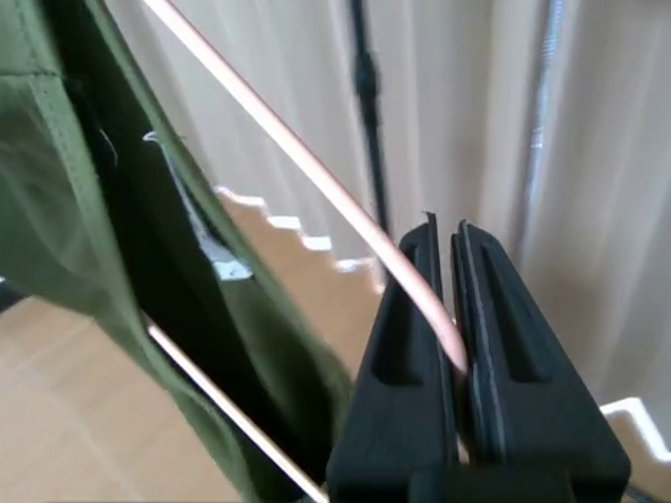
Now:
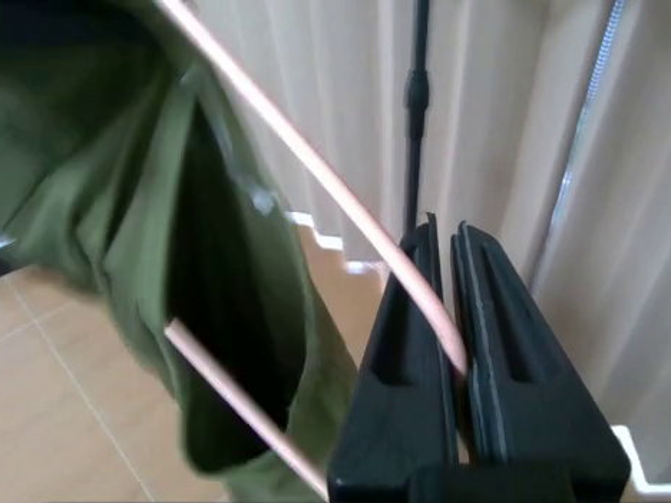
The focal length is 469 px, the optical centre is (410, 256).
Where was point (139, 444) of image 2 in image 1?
[146, 475]
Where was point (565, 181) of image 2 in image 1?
[536, 151]
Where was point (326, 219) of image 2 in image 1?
[308, 221]
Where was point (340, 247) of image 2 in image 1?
[328, 248]
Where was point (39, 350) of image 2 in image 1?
[34, 392]
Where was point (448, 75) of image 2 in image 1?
[401, 54]
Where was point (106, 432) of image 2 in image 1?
[111, 467]
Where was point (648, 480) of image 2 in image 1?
[668, 448]
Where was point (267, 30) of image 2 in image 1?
[215, 34]
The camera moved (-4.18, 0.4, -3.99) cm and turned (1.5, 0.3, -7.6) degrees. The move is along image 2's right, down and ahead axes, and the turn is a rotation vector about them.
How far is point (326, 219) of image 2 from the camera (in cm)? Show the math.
Same point in image 1: (308, 221)
Lens distortion: small
Without the rotation = (308, 221) rotated by (-1.5, -0.3, 7.6) degrees = (310, 220)
Disparity in x = 310 - 326 = -16 px
Pixels from centre = 310 - 410 = -100 px
Depth = (focal length × move right - pixels from centre × move ahead) / disparity = (469 × (-4.18) - (-100) × (-3.99)) / (-16) = (-1960.42 - 399) / (-16) = -2359.42 / (-16) = 147.5 cm
